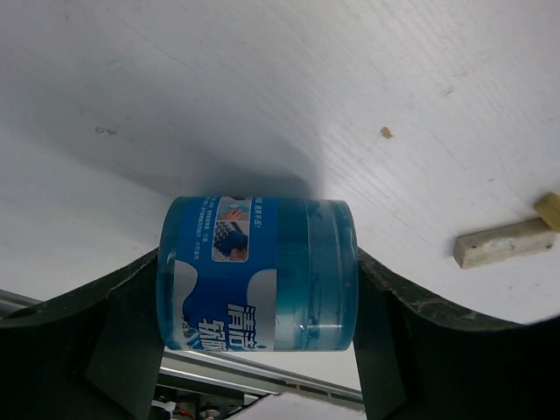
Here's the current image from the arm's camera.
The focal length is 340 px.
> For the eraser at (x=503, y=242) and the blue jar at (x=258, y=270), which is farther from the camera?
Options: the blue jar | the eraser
the eraser
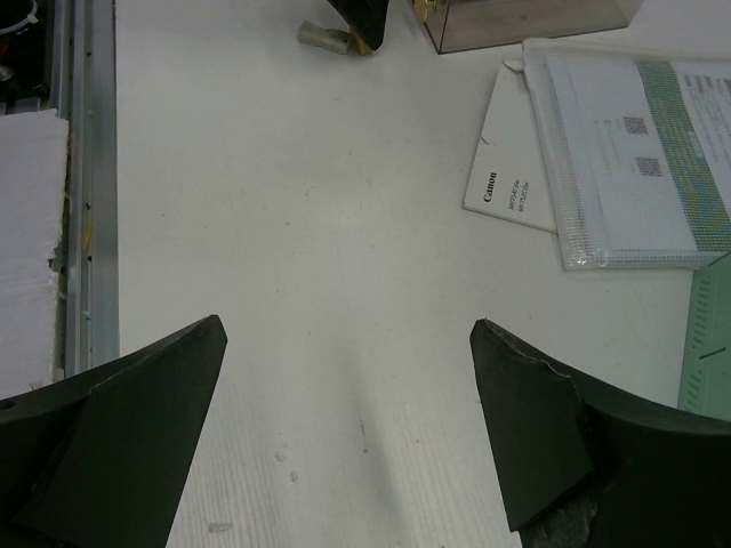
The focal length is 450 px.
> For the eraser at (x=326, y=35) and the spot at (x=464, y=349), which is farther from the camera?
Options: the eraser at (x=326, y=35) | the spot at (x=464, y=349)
the eraser at (x=326, y=35)
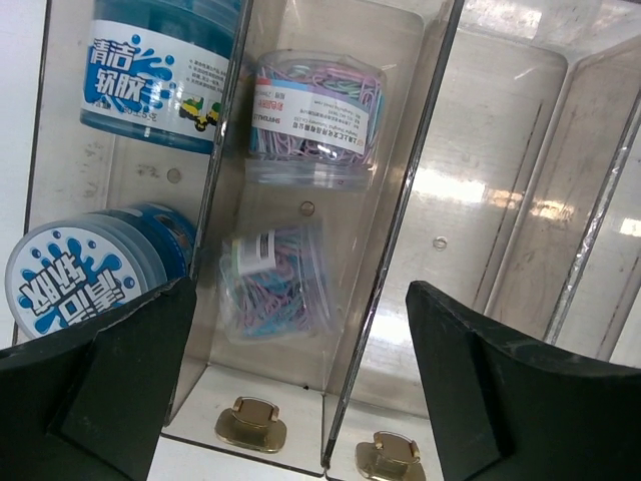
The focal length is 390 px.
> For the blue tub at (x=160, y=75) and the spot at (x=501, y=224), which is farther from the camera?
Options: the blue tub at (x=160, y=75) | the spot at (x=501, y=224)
the spot at (x=501, y=224)
